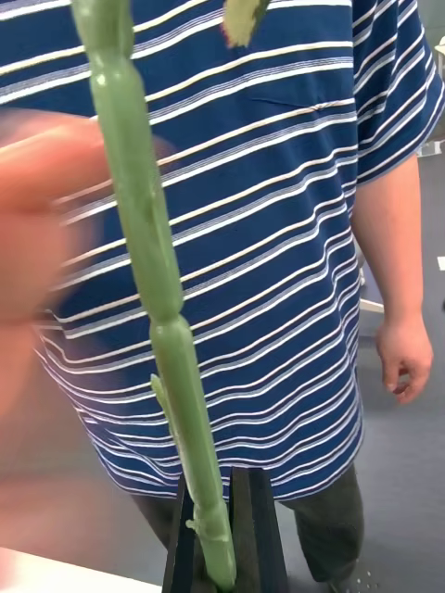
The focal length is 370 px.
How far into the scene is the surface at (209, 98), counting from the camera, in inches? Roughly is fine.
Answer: 10 inches
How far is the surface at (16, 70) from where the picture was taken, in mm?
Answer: 234 millimeters
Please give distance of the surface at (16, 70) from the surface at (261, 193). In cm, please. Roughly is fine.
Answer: 19 centimeters
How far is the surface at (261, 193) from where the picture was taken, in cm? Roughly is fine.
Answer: 29 centimeters
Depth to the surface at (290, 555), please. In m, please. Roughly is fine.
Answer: 1.00 meters
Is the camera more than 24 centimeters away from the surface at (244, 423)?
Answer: yes
